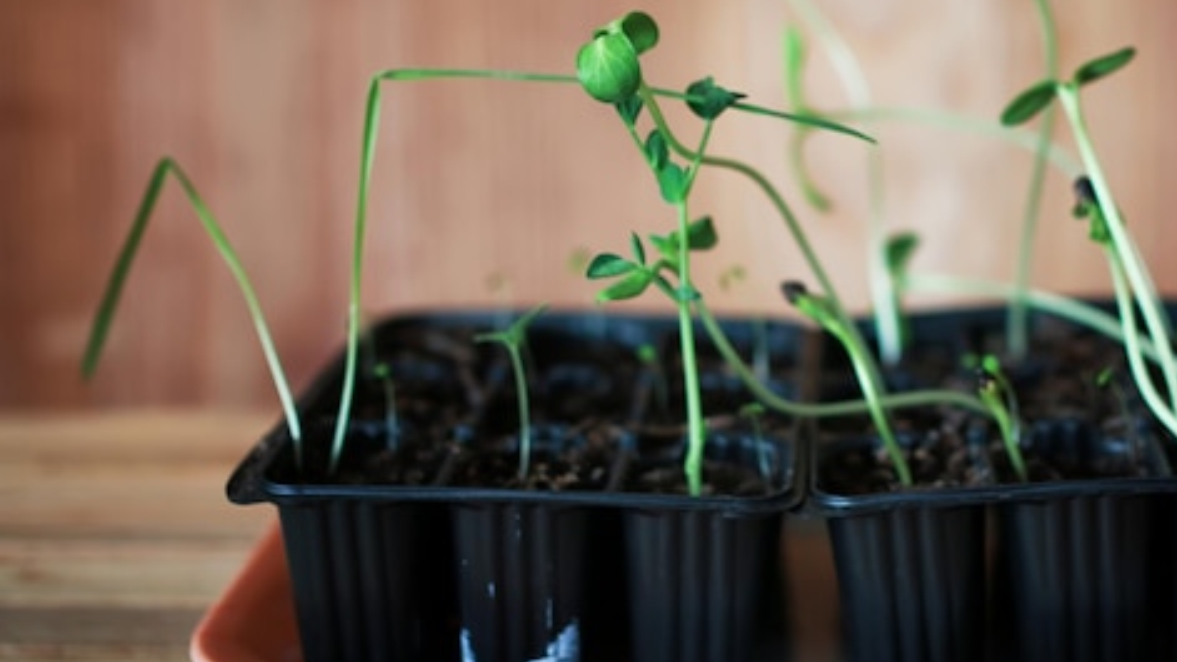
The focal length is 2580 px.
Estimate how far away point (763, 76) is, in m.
0.857
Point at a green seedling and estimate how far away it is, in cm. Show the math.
Location: (536, 78)
Endpoints: (356, 233), (850, 128)
Size in the image = sqrt((850 - 356)^2 + (233 - 128)^2) = 505 px
True size: about 12.0 cm
Depth = focal length * true size / size in the image = 2580 * 12.0 / 505 = 61.3 cm
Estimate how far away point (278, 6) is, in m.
0.854
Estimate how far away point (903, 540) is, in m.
0.639
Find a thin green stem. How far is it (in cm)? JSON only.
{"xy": [1043, 136], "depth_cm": 76.9}
